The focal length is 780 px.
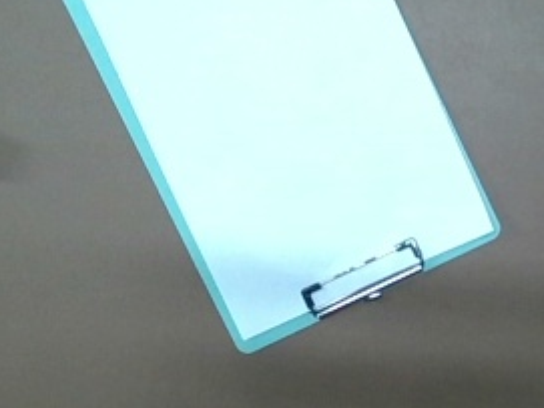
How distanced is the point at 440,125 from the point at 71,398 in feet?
1.172

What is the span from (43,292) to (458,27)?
377 mm

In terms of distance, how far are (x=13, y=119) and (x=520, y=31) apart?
38.9 centimetres

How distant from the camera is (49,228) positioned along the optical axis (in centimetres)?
61.9

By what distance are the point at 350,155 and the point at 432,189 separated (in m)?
0.067

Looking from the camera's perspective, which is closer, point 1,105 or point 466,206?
point 466,206

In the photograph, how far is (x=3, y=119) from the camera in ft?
2.023

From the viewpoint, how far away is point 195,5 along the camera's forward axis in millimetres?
587

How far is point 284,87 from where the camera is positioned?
0.583m

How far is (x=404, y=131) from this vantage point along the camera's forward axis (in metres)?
0.573

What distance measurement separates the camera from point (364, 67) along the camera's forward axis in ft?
1.881

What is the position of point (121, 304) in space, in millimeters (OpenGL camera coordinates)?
(-115, -78, -617)

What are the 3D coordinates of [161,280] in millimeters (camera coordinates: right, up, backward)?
(-83, -59, -611)

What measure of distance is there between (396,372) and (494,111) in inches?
8.35

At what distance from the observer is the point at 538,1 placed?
0.553m

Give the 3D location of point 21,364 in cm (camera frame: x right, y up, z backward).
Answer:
(-19.5, -12.6, -63.2)

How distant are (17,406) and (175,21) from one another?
1.071 ft

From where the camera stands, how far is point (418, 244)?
57.8cm

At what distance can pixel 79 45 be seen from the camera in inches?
23.76

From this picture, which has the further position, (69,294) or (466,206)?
(69,294)
